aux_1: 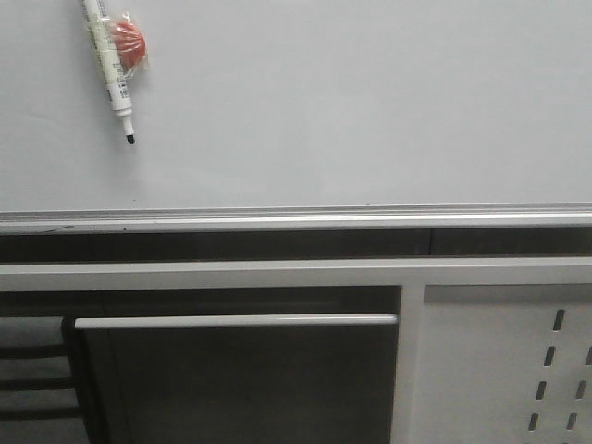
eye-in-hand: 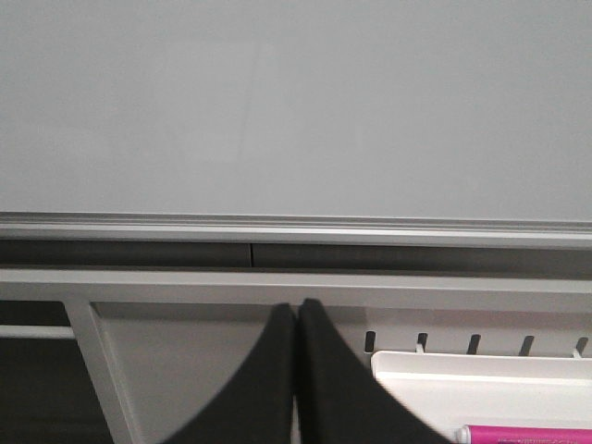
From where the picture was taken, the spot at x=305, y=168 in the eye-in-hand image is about 28.7 centimeters away.
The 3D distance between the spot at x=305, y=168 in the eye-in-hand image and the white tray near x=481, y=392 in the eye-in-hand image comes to 24.4 centimeters.
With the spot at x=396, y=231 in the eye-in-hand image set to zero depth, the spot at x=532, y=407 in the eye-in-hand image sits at 6.0 centimeters.
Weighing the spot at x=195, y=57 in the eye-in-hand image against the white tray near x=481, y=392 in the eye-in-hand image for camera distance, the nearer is the spot at x=195, y=57 in the eye-in-hand image.
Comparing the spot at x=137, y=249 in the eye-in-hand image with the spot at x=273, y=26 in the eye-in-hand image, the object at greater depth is the spot at x=137, y=249 in the eye-in-hand image.
